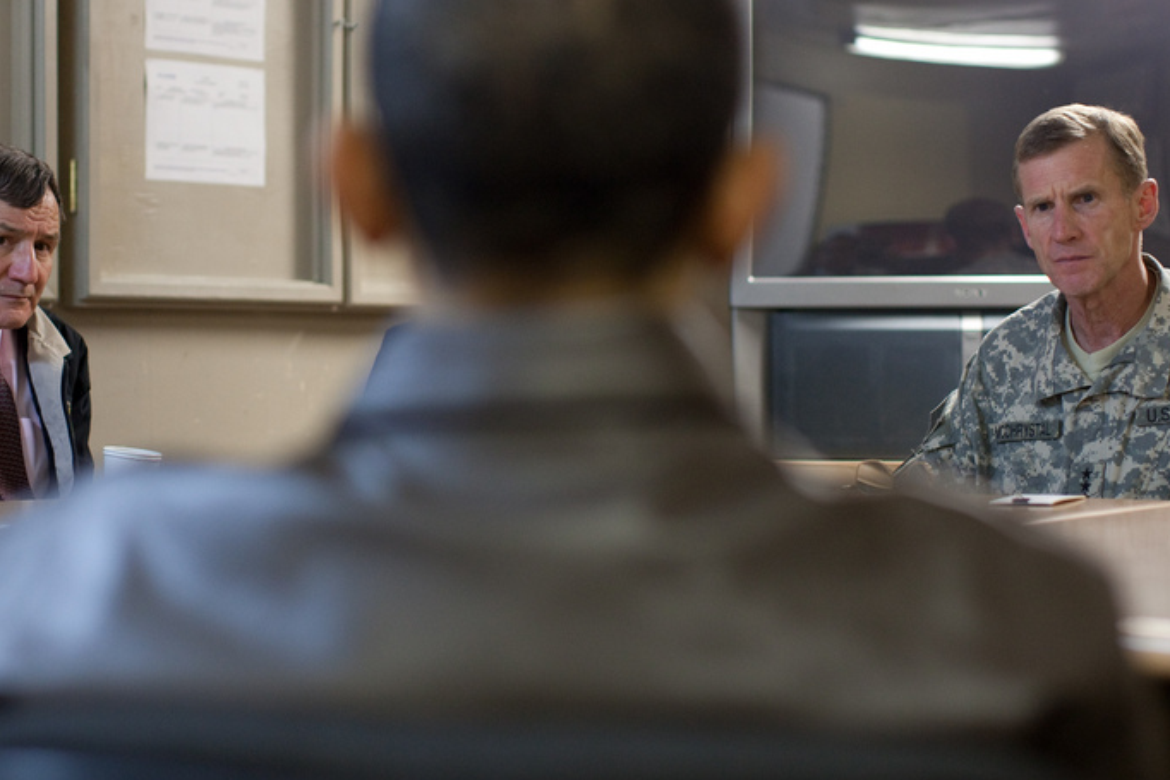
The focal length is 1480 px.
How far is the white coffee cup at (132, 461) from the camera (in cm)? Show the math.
Opposite edges: (103, 459), (162, 459)
Physical size ≈ 7.5 cm
Size in pixels = 162 - 103 = 59 px
Depth = focal length * physical size / size in pixels = 1480 * 7.5 / 59 = 188.1 cm
